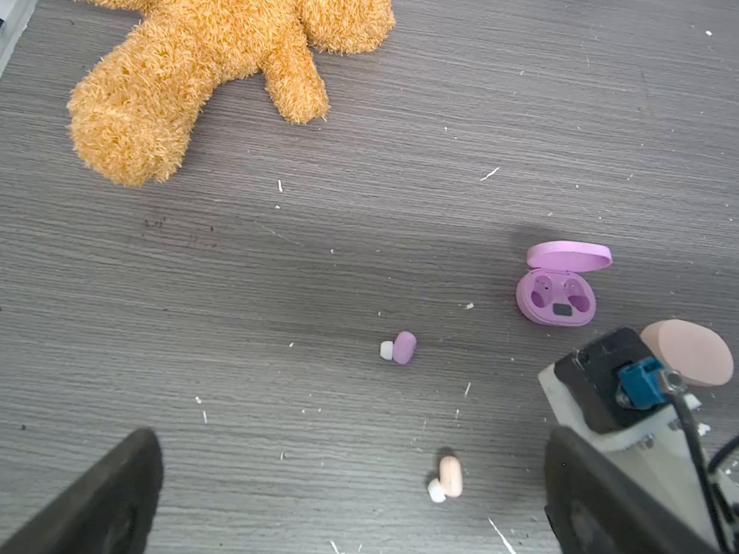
Q: If the gripper's shell got scuffed by the peach earbud at column 448, row 477, which side, left or right in the camera's view, would the scuff least likely be on? Answer in JSON.
A: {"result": "left"}
Q: If the camera swivels sideways, in which direction, left or right, is the case at column 559, row 287 lost before it is ever centred? Answer in JSON.
A: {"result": "left"}
Q: Scanning sideways across the image, starting from which edge, left or right, would the case at column 559, row 287 turn up sooner? Answer in JSON.
A: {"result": "right"}
